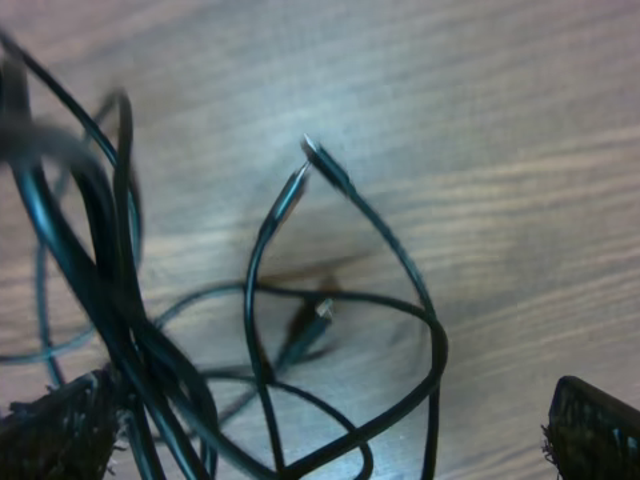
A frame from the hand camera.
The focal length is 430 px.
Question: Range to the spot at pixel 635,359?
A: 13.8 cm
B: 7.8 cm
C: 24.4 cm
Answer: C

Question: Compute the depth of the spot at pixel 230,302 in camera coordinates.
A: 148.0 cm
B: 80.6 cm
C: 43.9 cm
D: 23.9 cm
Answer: D

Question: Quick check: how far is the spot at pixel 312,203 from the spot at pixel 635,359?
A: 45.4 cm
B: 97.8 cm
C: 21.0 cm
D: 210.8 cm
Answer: C

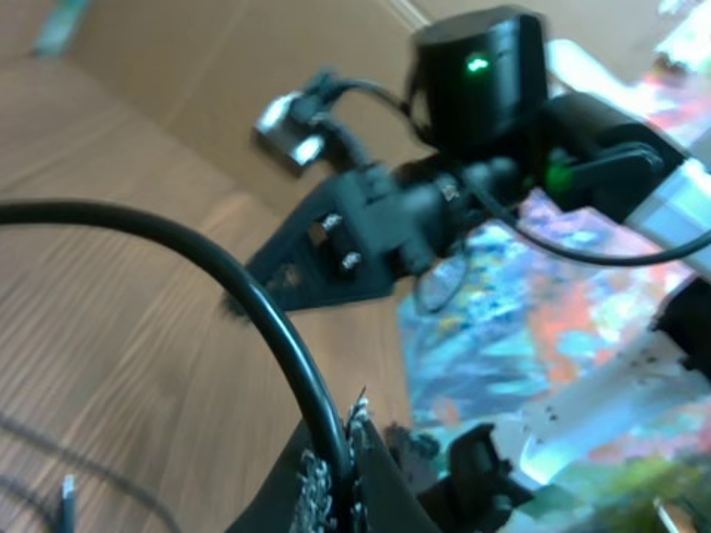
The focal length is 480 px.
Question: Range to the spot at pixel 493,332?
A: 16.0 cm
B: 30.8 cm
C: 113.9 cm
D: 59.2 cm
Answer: C

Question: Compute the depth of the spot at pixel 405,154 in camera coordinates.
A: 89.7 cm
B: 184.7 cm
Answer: A

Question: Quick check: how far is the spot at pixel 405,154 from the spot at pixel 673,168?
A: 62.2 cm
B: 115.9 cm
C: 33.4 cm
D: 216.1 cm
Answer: A

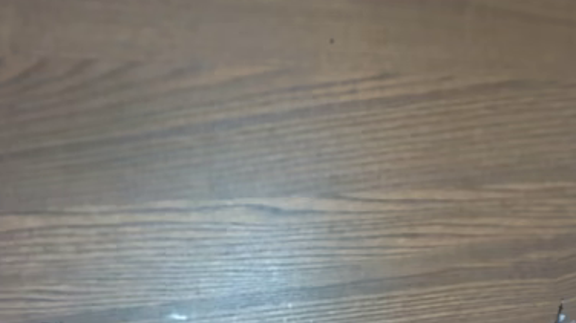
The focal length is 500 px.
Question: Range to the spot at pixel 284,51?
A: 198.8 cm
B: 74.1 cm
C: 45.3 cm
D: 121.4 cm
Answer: C

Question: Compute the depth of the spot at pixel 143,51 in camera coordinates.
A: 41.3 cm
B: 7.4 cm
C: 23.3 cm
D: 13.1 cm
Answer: A

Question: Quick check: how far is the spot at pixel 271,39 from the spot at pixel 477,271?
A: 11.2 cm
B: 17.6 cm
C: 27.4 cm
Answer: C

